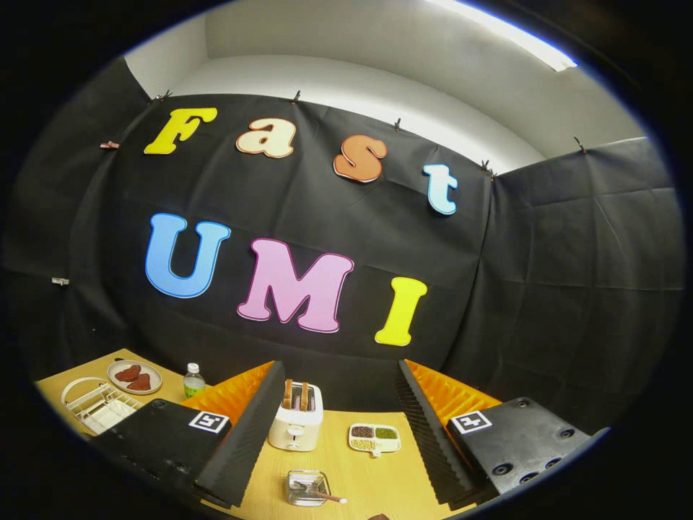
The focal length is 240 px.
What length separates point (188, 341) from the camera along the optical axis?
0.653m

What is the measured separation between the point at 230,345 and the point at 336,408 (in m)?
0.494

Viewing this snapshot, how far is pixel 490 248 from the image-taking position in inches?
37.92

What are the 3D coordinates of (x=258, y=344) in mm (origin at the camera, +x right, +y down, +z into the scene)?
(-299, 328, 718)

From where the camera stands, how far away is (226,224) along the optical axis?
0.726m

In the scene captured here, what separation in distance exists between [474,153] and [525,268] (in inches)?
32.75

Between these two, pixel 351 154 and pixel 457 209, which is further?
pixel 457 209

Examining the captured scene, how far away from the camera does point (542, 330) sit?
602 mm

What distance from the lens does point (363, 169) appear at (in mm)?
862

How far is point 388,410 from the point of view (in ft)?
2.666

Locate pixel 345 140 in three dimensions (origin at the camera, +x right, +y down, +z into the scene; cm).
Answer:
(-0.4, -56.2, 85.4)

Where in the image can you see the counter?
(377,480)

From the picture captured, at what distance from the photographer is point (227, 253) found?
2.358 feet

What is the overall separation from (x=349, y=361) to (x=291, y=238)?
1.780ft

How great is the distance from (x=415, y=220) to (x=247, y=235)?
2.061 feet

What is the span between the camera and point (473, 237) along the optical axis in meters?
0.980

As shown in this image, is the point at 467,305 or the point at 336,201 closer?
the point at 336,201

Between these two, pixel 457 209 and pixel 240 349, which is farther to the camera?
pixel 457 209
